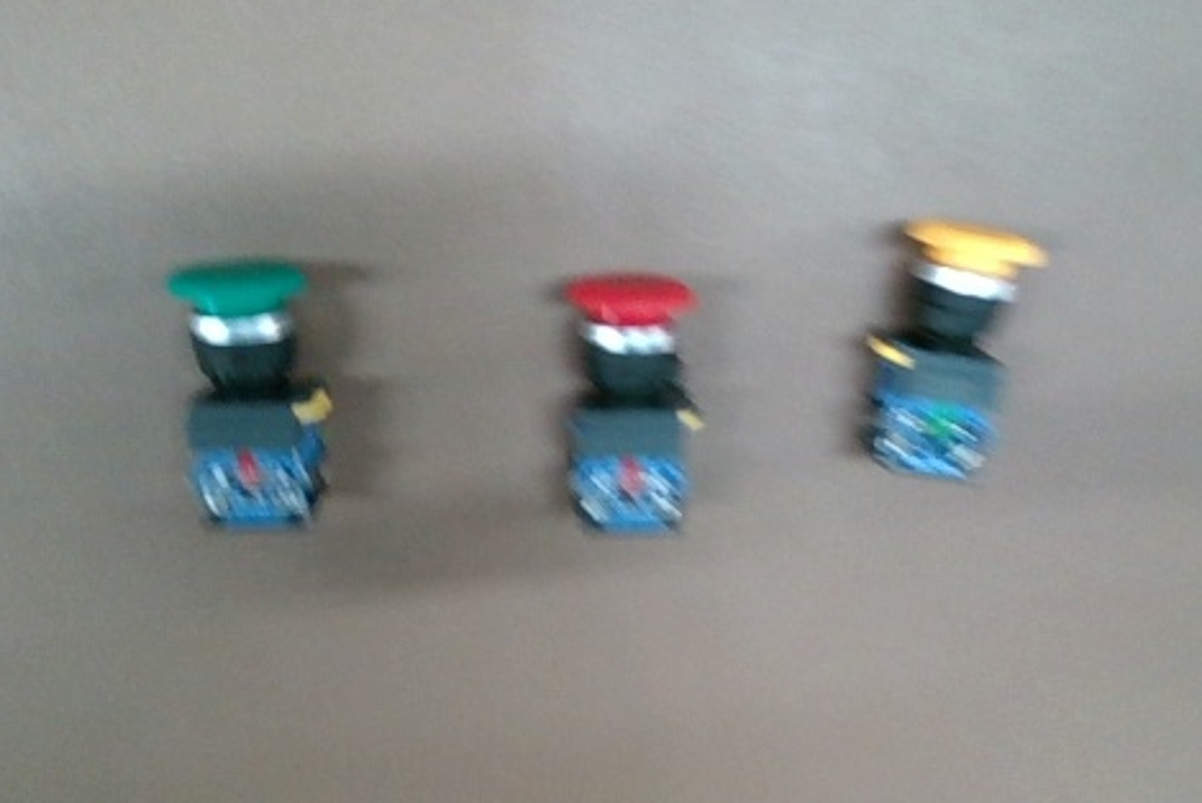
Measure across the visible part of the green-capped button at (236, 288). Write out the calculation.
Real size: about 3.5 cm
Edge pixels: (176, 294), (304, 283)
Size in the image = sqrt((304 - 176)^2 + (294 - 283)^2) = 128 px
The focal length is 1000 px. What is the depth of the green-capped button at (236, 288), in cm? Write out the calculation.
Distance from the camera = focal length * real size / size in the image = 1000 * 3.5 / 128 = 27.3 cm
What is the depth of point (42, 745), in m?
0.35
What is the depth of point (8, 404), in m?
0.31
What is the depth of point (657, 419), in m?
0.31
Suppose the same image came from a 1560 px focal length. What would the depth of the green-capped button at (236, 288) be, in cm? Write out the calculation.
Distance from the camera = focal length * real size / size in the image = 1560 * 3.5 / 128 = 42.7 cm
